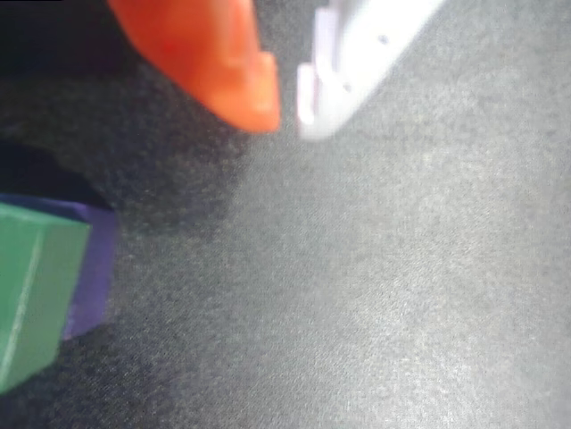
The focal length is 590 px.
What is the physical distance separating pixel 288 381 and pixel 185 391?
0.064 ft

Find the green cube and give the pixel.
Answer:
(32, 290)

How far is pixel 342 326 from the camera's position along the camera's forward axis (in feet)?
0.356

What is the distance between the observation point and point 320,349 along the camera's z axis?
10.9cm

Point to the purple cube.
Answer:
(94, 268)

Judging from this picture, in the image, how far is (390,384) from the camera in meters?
0.109

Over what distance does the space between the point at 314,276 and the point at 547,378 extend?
48 mm

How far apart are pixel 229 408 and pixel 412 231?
0.155ft

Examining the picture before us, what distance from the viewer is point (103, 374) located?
0.106 metres

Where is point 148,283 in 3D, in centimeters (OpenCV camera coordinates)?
(-2.9, 1.3, 10.7)

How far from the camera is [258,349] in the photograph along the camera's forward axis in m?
0.108

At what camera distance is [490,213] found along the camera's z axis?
0.349ft

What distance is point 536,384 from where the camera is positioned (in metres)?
0.108

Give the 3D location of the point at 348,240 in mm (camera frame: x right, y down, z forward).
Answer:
(8, 5, 108)

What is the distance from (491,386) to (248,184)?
2.34 inches

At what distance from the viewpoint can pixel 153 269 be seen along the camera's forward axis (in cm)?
10.7
